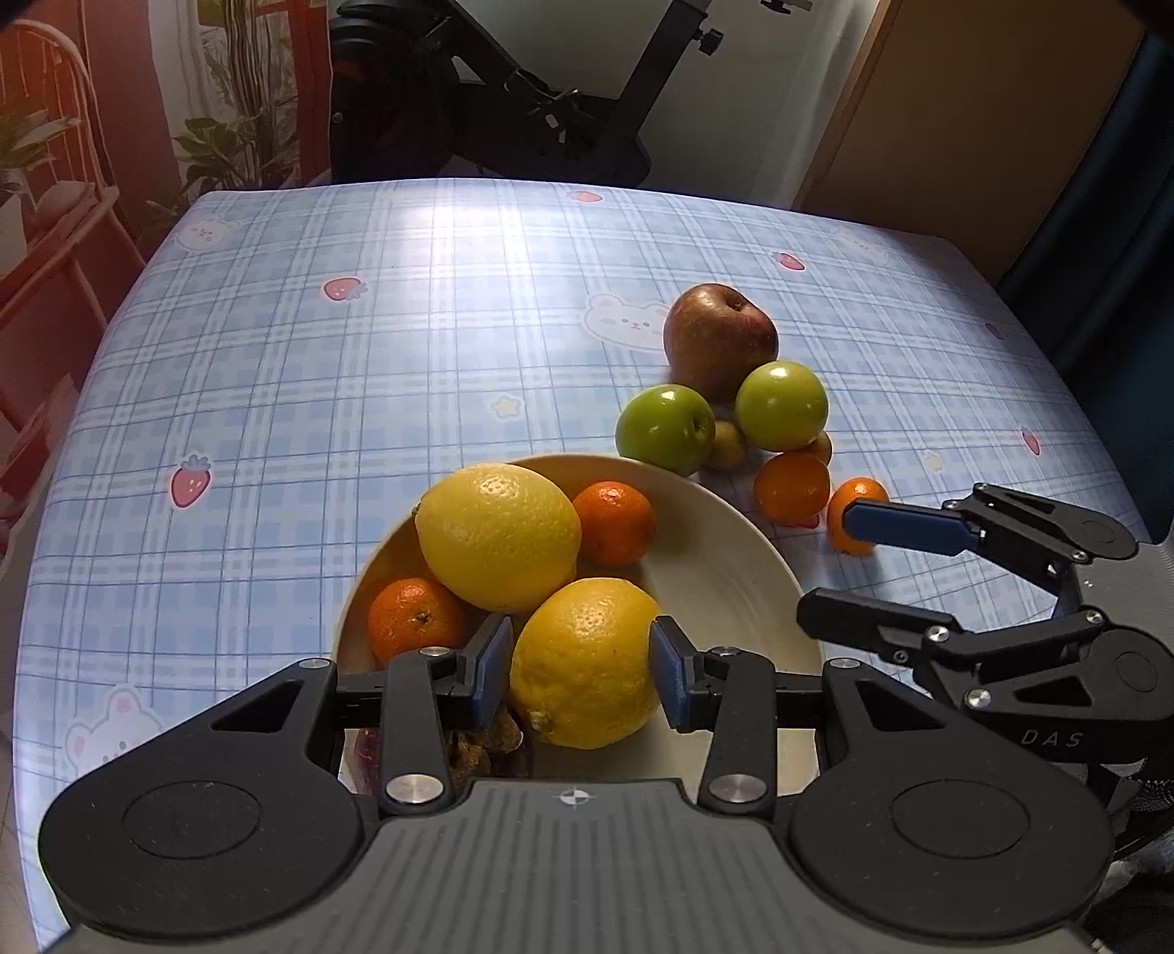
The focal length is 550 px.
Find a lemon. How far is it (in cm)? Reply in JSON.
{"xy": [588, 661], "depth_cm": 14.9}
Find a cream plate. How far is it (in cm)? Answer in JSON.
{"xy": [734, 558], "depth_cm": 24.0}
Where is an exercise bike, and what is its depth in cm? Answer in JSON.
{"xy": [514, 96], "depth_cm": 68.1}
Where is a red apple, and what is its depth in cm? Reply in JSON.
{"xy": [720, 342], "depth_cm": 26.8}
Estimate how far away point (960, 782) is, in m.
0.051
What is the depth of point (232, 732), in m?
0.064
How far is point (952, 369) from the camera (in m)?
0.387
